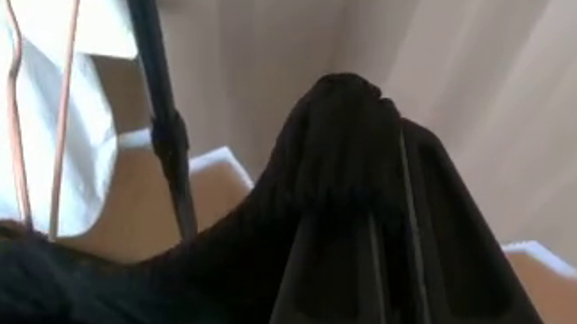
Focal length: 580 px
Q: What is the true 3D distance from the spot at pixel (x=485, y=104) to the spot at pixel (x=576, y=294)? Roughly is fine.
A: 67cm
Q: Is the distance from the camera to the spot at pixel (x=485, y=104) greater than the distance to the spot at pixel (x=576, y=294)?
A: No
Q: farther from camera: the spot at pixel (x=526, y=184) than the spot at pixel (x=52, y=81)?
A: Yes
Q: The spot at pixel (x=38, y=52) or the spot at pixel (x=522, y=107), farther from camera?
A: The spot at pixel (x=522, y=107)
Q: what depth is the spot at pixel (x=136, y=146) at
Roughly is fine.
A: 149cm
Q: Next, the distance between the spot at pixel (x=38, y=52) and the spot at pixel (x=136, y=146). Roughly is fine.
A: 75cm
